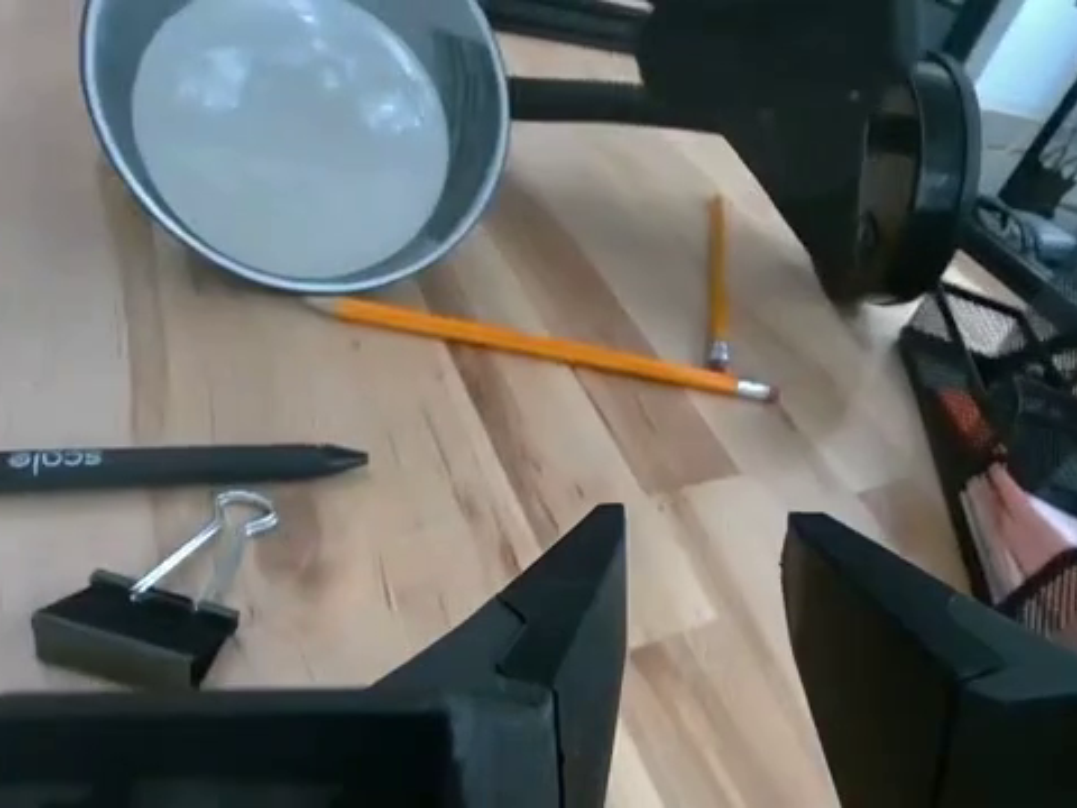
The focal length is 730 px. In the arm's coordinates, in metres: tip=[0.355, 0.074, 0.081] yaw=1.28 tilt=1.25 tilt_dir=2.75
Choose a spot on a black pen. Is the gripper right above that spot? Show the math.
Black pen: pixel (34, 470)
Spot straight below the gripper: (574, 788)
Error right in the image ≈ -0.140 m
Error up in the image ≈ 0.051 m
Image right, in the arm's axes = (cos(yaw), sin(yaw)) = (cos(1.28), sin(1.28)) = (0.287, 0.958)
Image up, in the arm's axes = (-sin(yaw), cos(yaw)) = (-0.958, 0.287)
Move = error right * image right + error up * image up = -0.140 * (0.287, 0.958) + 0.051 * (-0.958, 0.287) = (-0.089, -0.119) m
New position = tip + move = (0.355, 0.074) + (-0.089, -0.119) = (0.266, -0.045) m
Length of the move = sqrt((-0.089)^2 + (-0.119)^2) = 0.149 m
Lined up (within 0.02 m)? 0.149 >= 0.02, so no
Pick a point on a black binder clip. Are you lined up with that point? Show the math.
Black binder clip: pixel (129, 631)
Spot straight below the gripper: (574, 788)
Error right in the image ≈ -0.100 m
Error up in the image ≈ 0.014 m
Image right, in the arm's axes = (cos(yaw), sin(yaw)) = (cos(1.28), sin(1.28)) = (0.287, 0.958)
Image up, in the arm's axes = (-sin(yaw), cos(yaw)) = (-0.958, 0.287)
Move = error right * image right + error up * image up = -0.100 * (0.287, 0.958) + 0.014 * (-0.958, 0.287) = (-0.042, -0.092) m
New position = tip + move = (0.355, 0.074) + (-0.042, -0.092) = (0.313, -0.018) m
Length of the move = sqrt((-0.042)^2 + (-0.092)^2) = 0.101 m
Lined up (within 0.02 m)? 0.101 >= 0.02, so no
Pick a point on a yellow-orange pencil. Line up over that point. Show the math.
Yellow-orange pencil: pixel (353, 310)
Spot straight below the gripper: (574, 788)
Error right in the image ≈ -0.093 m
Error up in the image ≈ 0.148 m
Image right, in the arm's axes = (cos(yaw), sin(yaw)) = (cos(1.28), sin(1.28)) = (0.287, 0.958)
Image up, in the arm's axes = (-sin(yaw), cos(yaw)) = (-0.958, 0.287)
Move = error right * image right + error up * image up = -0.093 * (0.287, 0.958) + 0.148 * (-0.958, 0.287) = (-0.168, -0.047) m
New position = tip + move = (0.355, 0.074) + (-0.168, -0.047) = (0.187, 0.027) m
Length of the move = sqrt((-0.168)^2 + (-0.047)^2) = 0.174 m
Lined up to begin with (within 0.02 m)? 0.174 >= 0.02, so no
